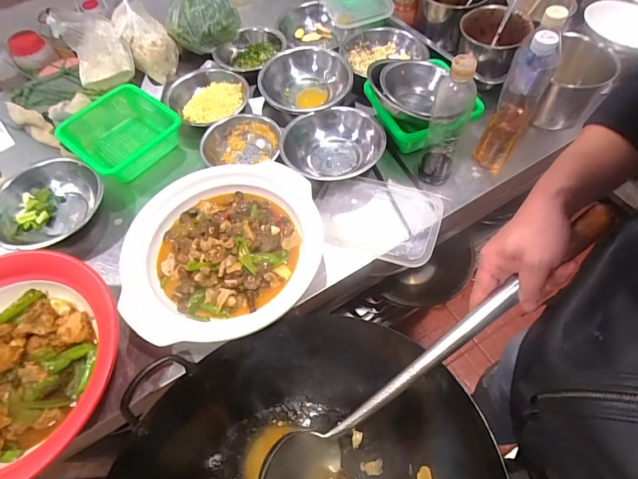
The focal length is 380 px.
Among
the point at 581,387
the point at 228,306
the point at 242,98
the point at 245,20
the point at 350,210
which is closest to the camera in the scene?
the point at 581,387

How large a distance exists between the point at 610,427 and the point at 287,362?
1.296 feet

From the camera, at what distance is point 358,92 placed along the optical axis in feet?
2.647

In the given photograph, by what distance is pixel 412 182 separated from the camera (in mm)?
675

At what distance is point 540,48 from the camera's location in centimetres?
51.2

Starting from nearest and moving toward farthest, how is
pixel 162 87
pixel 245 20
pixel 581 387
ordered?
pixel 581 387 → pixel 162 87 → pixel 245 20

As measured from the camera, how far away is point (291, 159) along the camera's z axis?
2.210 feet

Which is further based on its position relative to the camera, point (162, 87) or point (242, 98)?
point (162, 87)

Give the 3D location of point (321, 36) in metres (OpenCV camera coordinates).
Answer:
(0.009, -0.494, 0.927)

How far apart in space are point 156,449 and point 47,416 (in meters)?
0.139

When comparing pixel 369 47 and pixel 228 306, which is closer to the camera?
pixel 228 306

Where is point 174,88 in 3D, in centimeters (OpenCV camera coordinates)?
(-28.5, -30.1, 76.9)

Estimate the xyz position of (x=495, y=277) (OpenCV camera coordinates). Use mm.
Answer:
(185, 39, 390)

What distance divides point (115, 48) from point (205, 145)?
30.5 cm

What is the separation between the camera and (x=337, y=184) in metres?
0.675

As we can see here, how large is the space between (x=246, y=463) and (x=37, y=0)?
2086 mm

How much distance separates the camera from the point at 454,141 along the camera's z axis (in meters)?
0.592

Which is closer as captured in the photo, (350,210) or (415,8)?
(350,210)

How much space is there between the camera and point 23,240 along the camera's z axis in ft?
2.138

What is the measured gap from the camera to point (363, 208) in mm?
672

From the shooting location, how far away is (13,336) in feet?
1.708

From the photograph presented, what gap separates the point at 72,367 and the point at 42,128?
0.515m

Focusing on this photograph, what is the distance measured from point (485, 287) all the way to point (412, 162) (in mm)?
388
